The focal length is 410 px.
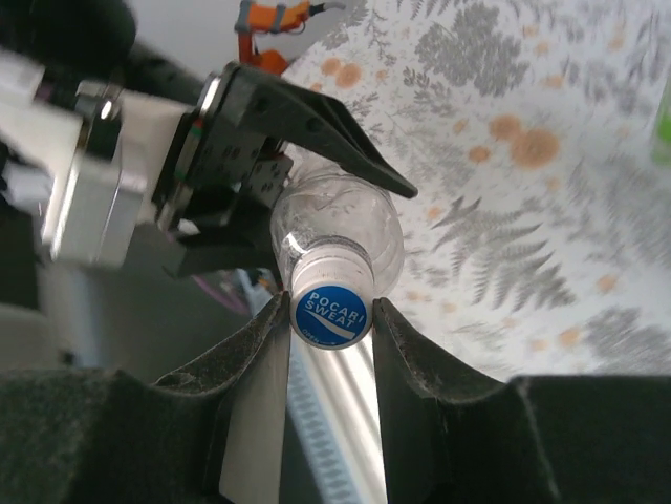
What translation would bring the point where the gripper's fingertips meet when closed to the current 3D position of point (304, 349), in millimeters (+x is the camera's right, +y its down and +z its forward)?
(-39, 102, 357)

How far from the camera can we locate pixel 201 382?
0.071 meters

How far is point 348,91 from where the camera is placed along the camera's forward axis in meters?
0.577

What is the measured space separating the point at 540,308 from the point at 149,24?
619 millimetres

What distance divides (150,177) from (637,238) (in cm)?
39.5

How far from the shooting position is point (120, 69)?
219 mm

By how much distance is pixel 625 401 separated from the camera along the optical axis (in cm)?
3.2

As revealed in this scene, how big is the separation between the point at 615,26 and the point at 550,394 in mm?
530

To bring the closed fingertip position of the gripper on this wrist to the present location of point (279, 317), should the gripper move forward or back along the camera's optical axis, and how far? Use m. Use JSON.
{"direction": "back", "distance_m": 0.030}

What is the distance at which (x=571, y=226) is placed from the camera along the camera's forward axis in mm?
393

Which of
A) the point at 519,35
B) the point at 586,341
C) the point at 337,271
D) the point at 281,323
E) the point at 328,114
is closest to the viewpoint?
the point at 281,323

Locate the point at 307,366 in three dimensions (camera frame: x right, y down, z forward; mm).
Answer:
(-36, 141, 498)

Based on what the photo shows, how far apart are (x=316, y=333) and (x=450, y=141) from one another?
0.398 meters

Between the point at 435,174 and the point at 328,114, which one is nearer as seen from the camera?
the point at 328,114

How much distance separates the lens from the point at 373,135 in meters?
0.536

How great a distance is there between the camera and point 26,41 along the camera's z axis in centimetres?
17.9

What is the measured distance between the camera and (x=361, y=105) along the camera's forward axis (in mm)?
560

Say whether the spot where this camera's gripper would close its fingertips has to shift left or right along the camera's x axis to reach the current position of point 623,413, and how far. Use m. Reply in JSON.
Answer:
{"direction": "right", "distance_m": 0.024}

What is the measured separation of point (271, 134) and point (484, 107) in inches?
14.24

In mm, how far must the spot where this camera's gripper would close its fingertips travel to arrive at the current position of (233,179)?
107

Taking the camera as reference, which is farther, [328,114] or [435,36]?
[435,36]

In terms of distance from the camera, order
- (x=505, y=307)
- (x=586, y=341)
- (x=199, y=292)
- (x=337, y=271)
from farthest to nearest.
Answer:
(x=199, y=292) > (x=505, y=307) > (x=586, y=341) > (x=337, y=271)

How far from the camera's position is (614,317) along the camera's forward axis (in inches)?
14.06

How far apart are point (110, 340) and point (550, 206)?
0.689 m

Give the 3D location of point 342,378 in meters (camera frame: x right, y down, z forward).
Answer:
(0.005, 0.146, 0.472)

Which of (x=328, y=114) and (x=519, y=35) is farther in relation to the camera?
(x=519, y=35)

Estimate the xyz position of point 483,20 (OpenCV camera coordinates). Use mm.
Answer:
(179, -280, 499)
